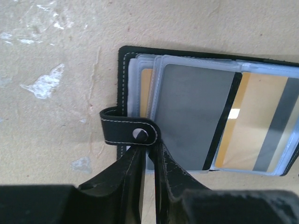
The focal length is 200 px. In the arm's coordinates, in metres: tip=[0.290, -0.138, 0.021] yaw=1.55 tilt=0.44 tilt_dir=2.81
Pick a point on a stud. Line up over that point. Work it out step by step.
Stud: pixel (137, 133)
Going straight down, the gripper lands at: (148, 135)
Offset right in the image ≈ -0.009 m
Offset up in the image ≈ 0.016 m
Image right, in the arm's axes = (cos(yaw), sin(yaw)) = (cos(1.55), sin(1.55)) = (0.021, 1.000)
Image up, in the arm's axes = (-sin(yaw), cos(yaw)) = (-1.000, 0.021)
Move = offset right × image right + offset up × image up = -0.009 × (0.021, 1.000) + 0.016 × (-1.000, 0.021) = (-0.016, -0.009) m
Target = tip + move = (0.290, -0.138) + (-0.016, -0.009) = (0.274, -0.147) m
Length of the move = √((-0.016)² + (-0.009)²) = 0.018 m
Lined up to begin with (within 0.02 m)? 0.018 < 0.02, so yes
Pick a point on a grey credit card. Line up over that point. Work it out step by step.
Grey credit card: pixel (193, 112)
Going straight down, the gripper lands at: (148, 135)
Offset right in the image ≈ 0.031 m
Offset up in the image ≈ 0.025 m
Image right, in the arm's axes = (cos(yaw), sin(yaw)) = (cos(1.55), sin(1.55)) = (0.021, 1.000)
Image up, in the arm's axes = (-sin(yaw), cos(yaw)) = (-1.000, 0.021)
Move = offset right × image right + offset up × image up = 0.031 × (0.021, 1.000) + 0.025 × (-1.000, 0.021) = (-0.024, 0.032) m
Target = tip + move = (0.290, -0.138) + (-0.024, 0.032) = (0.266, -0.106) m
Length of the move = √((-0.024)² + 0.032²) = 0.040 m
Lined up to begin with (within 0.02 m)? 0.040 ≥ 0.02, so no
